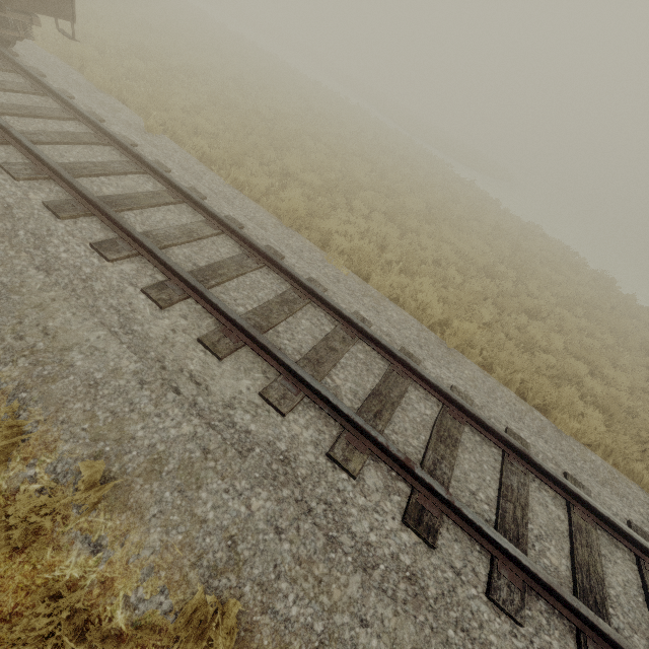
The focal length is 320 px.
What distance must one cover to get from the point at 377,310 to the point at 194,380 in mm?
3719

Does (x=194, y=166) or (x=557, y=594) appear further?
(x=194, y=166)

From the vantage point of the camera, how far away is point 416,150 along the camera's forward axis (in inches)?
958

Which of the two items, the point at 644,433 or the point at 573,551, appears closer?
the point at 573,551

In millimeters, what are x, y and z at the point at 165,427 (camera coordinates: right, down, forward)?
(-1551, 1006, 3172)

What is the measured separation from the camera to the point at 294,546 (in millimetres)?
2904

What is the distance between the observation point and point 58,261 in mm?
3938

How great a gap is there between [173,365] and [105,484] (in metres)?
1.26

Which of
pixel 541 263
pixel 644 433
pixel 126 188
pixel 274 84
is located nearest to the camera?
pixel 126 188

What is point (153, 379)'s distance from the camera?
3.46m

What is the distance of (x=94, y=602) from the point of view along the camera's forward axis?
8.09ft

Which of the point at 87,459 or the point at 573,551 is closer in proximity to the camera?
the point at 87,459

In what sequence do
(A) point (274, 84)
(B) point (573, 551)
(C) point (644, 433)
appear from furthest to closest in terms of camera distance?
(A) point (274, 84)
(C) point (644, 433)
(B) point (573, 551)

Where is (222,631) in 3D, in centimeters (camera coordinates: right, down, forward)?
(-70, 210, 222)

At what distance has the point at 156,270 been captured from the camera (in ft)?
14.4

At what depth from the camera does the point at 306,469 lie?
130 inches

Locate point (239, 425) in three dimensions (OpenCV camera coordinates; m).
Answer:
(-0.89, 1.06, 3.40)

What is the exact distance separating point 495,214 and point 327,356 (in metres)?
19.1

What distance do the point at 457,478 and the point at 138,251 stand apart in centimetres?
507

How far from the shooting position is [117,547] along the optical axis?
2.56m

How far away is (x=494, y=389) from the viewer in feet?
19.4

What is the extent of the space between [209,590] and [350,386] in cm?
252
